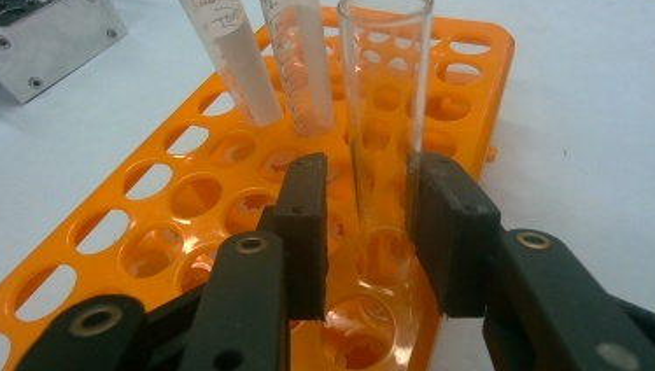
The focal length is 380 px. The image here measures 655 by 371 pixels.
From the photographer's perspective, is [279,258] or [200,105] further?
[200,105]

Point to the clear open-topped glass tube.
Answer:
(384, 111)

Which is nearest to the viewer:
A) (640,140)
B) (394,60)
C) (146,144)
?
(394,60)

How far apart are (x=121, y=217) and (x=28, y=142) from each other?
0.108m

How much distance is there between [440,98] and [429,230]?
82 millimetres

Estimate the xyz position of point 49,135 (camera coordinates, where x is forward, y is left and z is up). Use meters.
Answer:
(0.248, 0.176, 0.032)

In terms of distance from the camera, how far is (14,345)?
0.102 m

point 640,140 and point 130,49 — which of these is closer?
point 640,140

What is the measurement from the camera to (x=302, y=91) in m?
0.125

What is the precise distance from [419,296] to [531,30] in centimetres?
23.4

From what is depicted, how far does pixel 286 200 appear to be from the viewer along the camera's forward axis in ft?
0.262

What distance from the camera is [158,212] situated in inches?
4.99

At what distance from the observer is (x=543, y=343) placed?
0.171 ft

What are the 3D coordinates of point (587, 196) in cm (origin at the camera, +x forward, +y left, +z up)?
(16.5, -11.7, -0.5)

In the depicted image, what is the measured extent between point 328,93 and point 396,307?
7.2 centimetres

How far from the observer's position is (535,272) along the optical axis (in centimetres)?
6.1

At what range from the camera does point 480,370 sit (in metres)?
0.131

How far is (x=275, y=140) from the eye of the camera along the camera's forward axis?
5.56 inches
